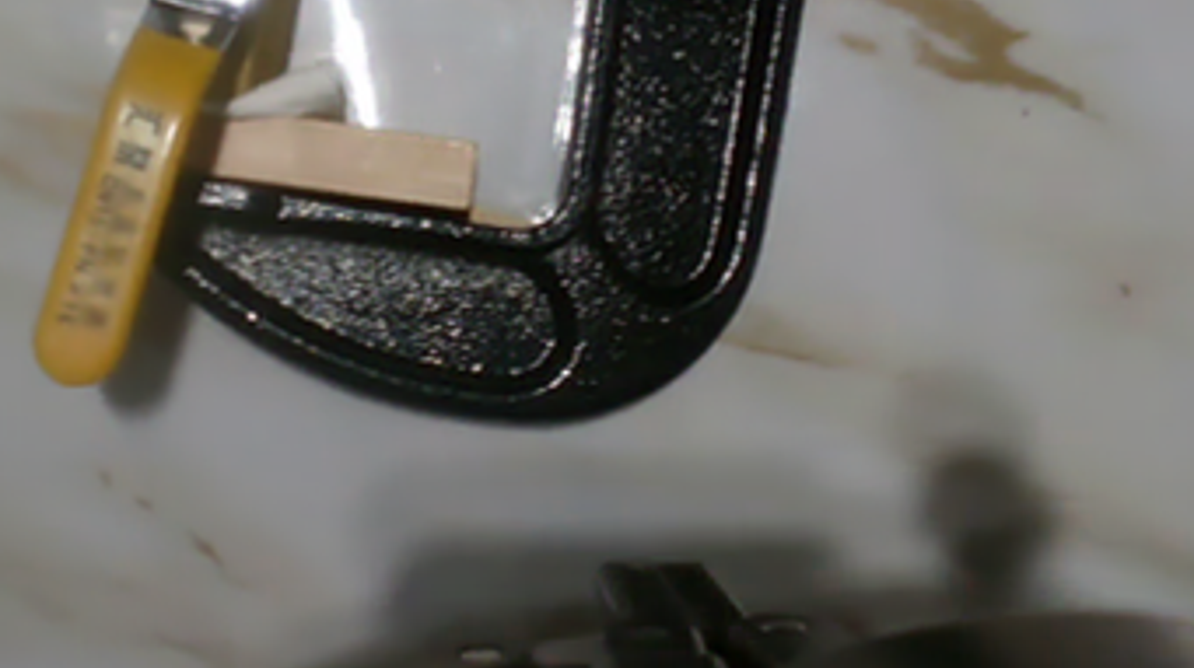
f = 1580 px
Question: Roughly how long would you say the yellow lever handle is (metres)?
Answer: 0.067 meters

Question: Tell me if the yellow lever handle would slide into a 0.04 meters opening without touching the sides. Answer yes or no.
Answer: Yes

